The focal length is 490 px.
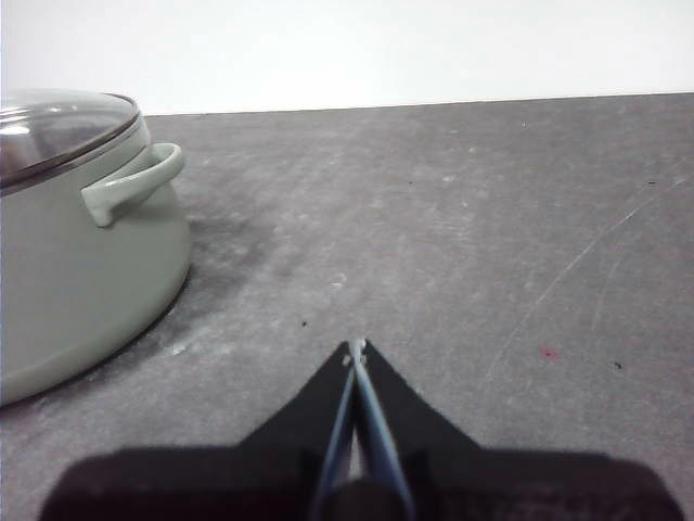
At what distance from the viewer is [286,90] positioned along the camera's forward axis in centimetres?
81.3

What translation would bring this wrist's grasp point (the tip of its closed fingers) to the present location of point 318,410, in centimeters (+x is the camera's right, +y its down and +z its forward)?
(-0.7, 0.2, -4.3)

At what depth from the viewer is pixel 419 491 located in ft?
0.214

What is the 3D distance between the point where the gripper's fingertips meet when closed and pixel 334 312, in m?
0.217

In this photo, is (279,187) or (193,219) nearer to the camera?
(193,219)

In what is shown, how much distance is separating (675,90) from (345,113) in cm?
45.9

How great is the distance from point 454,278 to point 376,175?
22.0 centimetres

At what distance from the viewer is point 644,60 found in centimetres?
64.7

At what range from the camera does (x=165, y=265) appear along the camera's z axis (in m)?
0.341

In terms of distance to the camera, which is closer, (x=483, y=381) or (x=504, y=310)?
(x=483, y=381)

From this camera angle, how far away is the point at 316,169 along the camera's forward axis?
58.5 cm

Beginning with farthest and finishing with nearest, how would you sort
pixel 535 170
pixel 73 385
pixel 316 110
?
pixel 316 110
pixel 535 170
pixel 73 385

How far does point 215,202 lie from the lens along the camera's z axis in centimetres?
53.9

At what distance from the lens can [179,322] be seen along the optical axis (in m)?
0.362

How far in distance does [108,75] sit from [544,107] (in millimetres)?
744

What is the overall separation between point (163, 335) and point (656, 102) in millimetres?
649

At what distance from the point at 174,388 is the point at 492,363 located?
7.70 inches

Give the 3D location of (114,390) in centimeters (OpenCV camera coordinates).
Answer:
(-15.2, 8.3, 31.0)

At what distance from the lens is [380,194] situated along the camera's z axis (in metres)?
0.503

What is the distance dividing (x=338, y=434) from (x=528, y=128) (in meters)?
0.592

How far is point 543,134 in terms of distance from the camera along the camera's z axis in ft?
1.927

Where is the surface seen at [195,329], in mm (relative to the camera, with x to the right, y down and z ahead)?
(-115, 51, 353)

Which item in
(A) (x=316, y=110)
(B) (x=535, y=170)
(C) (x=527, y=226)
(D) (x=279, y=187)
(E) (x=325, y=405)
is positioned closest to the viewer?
(E) (x=325, y=405)

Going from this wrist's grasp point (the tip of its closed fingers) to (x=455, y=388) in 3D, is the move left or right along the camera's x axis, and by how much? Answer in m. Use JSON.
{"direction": "right", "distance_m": 0.057}

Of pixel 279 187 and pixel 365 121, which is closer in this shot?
pixel 279 187

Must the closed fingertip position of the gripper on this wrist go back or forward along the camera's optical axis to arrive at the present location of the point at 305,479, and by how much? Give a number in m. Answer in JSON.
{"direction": "back", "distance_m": 0.071}

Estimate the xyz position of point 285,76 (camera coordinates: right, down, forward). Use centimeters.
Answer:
(-11.4, -29.8, 80.0)
